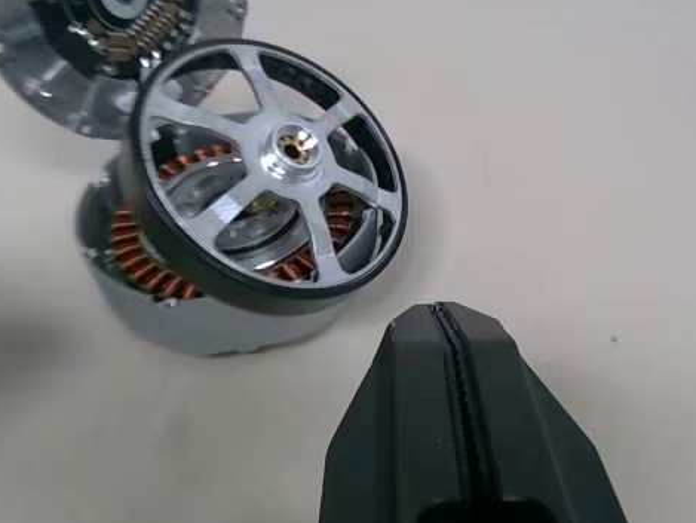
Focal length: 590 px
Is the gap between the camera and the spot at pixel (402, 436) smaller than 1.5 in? No
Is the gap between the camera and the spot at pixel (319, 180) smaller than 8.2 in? Yes
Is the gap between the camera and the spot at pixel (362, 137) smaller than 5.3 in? No
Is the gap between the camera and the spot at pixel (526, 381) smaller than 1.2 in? No
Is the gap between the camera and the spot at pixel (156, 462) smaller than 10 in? Yes
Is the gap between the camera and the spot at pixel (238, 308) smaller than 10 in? Yes
